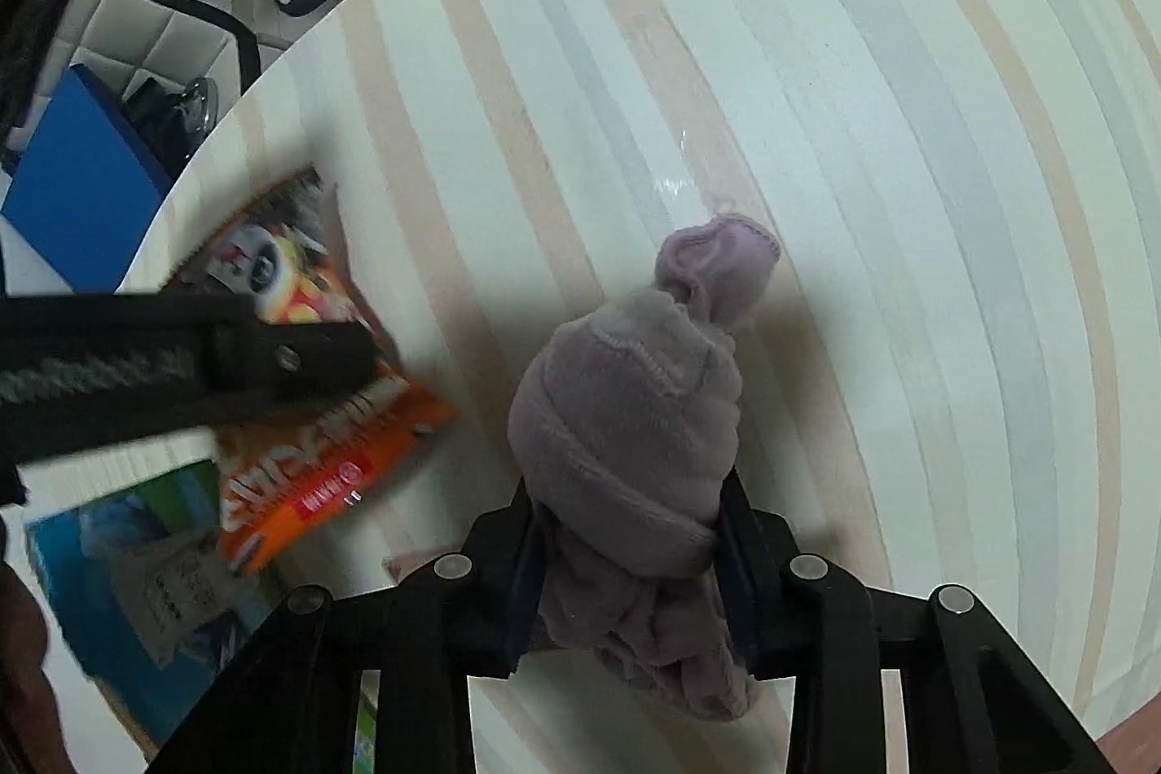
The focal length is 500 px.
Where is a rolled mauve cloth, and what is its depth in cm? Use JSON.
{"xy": [633, 409], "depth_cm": 8.8}
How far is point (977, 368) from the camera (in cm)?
10.3
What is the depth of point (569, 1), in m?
0.108
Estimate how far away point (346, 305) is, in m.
0.121
